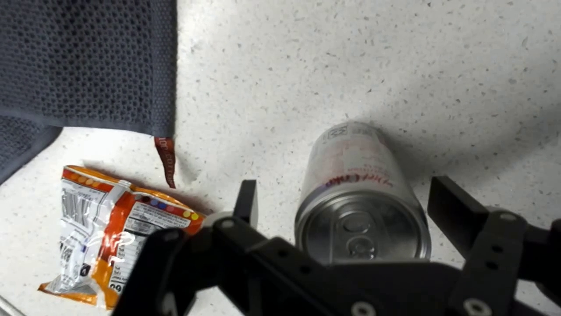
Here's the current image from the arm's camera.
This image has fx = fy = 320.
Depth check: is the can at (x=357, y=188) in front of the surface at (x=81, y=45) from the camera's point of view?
Yep

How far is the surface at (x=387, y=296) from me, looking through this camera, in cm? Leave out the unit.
8.4

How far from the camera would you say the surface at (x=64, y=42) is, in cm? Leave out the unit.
21.3

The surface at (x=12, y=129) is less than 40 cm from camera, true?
Yep

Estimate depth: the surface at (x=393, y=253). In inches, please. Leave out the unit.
5.1

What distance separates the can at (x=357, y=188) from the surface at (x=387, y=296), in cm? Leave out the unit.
4.6

